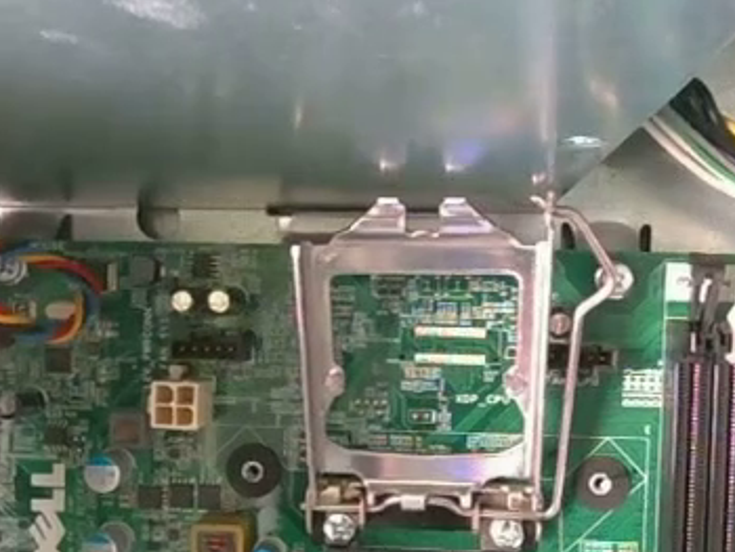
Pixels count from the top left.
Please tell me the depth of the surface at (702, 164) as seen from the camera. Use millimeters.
167 mm

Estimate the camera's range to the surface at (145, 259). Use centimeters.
18.1 cm

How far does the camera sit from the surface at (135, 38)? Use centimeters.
7.4 cm

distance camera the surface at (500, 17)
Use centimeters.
6.6 cm

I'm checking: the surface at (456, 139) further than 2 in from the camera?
yes

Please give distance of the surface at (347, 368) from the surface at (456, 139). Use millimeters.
79 mm

